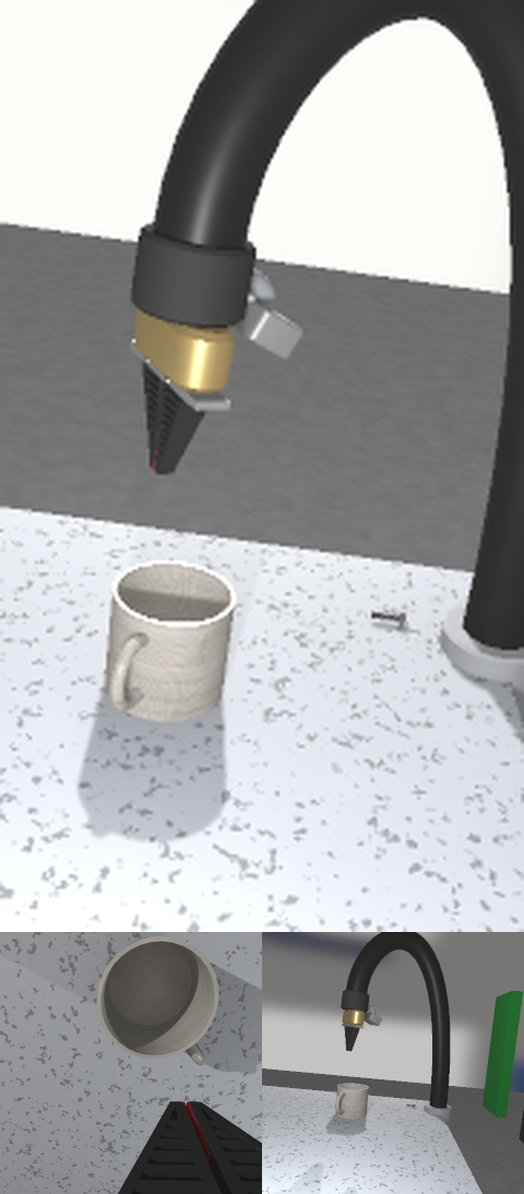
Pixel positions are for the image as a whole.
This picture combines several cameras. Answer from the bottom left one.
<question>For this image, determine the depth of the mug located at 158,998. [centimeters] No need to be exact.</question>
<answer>26 cm, roughly.</answer>
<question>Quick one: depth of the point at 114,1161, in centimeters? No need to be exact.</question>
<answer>37 cm from the camera.</answer>
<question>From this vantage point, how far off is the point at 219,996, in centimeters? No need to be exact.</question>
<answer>About 26 cm.</answer>
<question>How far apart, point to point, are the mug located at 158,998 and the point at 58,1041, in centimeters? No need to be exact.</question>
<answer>Roughly 12 cm.</answer>
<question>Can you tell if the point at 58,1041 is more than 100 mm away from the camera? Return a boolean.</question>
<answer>true</answer>
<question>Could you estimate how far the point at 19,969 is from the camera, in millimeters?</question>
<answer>It's about 251 mm away.</answer>
